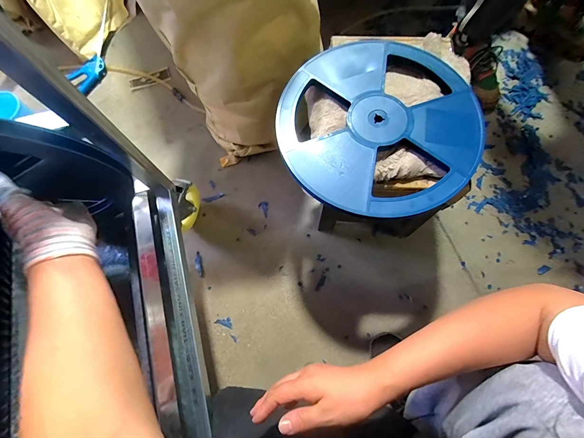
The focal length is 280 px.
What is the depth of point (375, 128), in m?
0.460
